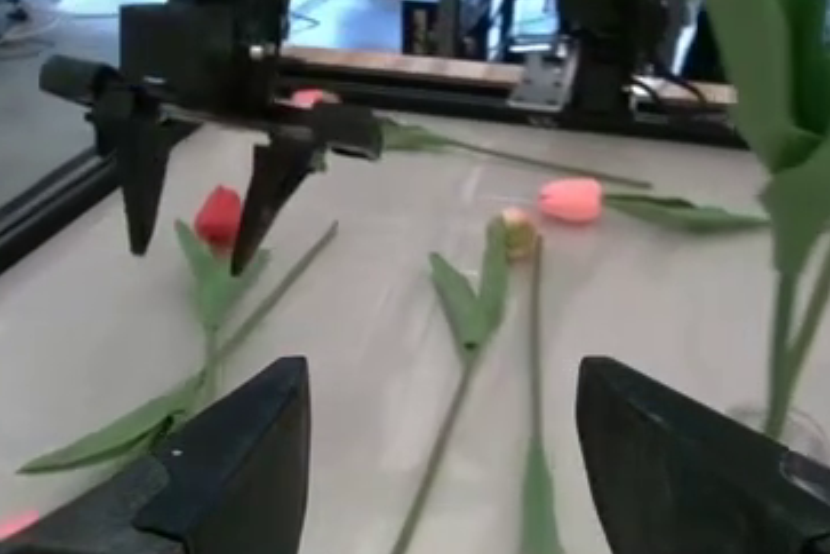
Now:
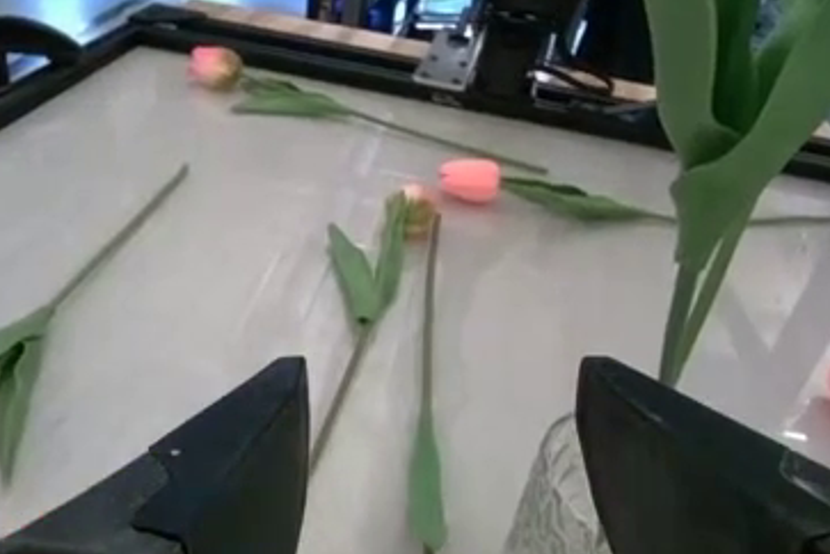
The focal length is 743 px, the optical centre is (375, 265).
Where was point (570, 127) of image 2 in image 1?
[674, 138]
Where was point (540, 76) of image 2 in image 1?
[637, 90]
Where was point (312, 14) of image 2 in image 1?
[407, 48]
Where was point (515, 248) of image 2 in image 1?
[622, 265]
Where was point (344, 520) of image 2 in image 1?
[460, 544]
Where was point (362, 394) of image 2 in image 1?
[473, 420]
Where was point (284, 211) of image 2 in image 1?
[388, 243]
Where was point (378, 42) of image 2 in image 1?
[472, 70]
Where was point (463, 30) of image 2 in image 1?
[556, 50]
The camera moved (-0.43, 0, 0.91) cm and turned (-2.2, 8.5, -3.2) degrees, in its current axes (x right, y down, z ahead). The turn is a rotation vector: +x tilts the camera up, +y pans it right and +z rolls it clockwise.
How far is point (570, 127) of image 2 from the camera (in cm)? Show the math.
In image 1: (674, 138)
Lens distortion: small
Corrected for the turn = (674, 138) rotated by (2.2, -8.5, 3.2) degrees = (561, 128)
Shift in x = 561 - 570 = -9 px, too small to triangulate
Depth: about 67.9 cm
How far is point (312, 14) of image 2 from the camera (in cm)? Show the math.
In image 1: (407, 48)
Lens distortion: small
Corrected for the turn = (407, 48) rotated by (2.2, -8.5, 3.2) degrees = (309, 15)
Shift in x = 309 - 312 = -3 px, too small to triangulate
Depth: about 252.5 cm
